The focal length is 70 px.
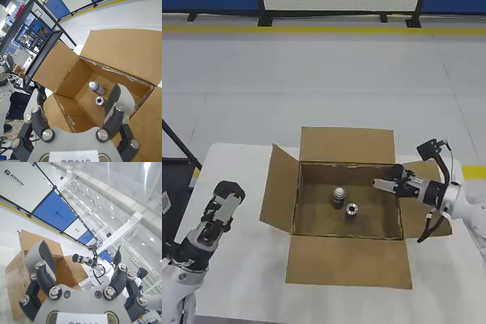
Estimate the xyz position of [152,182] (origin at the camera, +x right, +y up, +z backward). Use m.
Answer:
(5.562, 4.734, -4.879)

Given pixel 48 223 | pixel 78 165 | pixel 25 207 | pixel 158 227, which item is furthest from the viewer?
pixel 78 165

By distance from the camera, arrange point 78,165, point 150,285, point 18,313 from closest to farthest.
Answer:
point 18,313
point 150,285
point 78,165

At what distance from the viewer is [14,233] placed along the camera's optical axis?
1.353 m

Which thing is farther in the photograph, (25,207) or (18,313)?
(25,207)

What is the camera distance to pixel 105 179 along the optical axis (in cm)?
724.7

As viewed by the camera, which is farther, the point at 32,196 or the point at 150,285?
the point at 150,285

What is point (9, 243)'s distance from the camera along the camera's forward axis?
113.2 cm

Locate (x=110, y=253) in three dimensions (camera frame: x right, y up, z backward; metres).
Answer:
(3.081, -1.082, -7.674)

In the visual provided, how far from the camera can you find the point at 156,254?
6.651m

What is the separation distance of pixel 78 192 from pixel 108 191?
13.555 feet

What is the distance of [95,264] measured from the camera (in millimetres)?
490

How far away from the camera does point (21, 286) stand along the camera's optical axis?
0.883 feet

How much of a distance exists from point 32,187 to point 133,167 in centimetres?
783.2

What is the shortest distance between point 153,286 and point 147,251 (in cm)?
347.2

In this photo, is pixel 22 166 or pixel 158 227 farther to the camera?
pixel 158 227

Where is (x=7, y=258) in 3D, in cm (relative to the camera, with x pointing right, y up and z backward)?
(-41.8, -8.7, -40.5)

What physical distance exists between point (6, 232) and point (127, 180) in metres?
9.114

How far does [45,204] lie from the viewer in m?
2.193

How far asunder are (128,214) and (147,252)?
4.603 metres

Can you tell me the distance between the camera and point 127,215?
7.444 metres

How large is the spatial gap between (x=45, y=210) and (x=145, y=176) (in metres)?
7.872

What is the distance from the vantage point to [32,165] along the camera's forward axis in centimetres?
144.0
